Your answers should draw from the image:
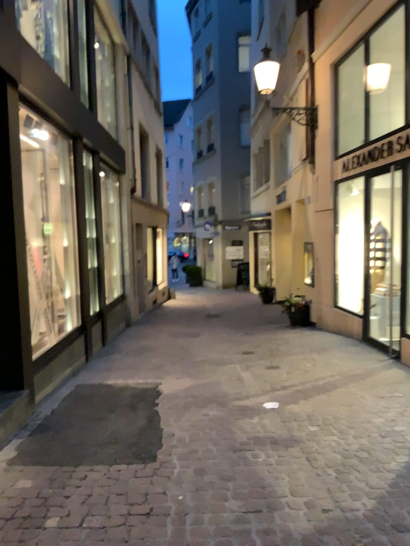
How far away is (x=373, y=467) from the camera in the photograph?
2.97 meters

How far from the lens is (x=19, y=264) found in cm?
387

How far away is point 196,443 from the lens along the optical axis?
11.1 ft

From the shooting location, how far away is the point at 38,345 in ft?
14.7

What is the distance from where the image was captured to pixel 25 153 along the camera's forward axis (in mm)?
4062

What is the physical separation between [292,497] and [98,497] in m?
1.11

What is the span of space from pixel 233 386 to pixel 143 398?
0.97m

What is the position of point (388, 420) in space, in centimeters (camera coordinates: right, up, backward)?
(153, -127, -381)

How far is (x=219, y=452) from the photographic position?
3221 millimetres

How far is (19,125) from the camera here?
3854 millimetres

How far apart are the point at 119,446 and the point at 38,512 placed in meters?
0.95

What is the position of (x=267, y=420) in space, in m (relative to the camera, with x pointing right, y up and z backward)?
(0.53, -1.28, -3.85)

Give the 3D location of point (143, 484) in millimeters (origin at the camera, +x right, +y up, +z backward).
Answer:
(-370, -1317, -2785)

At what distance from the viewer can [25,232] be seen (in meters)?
3.96

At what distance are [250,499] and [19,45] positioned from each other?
3687 mm

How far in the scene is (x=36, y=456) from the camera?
3.19m
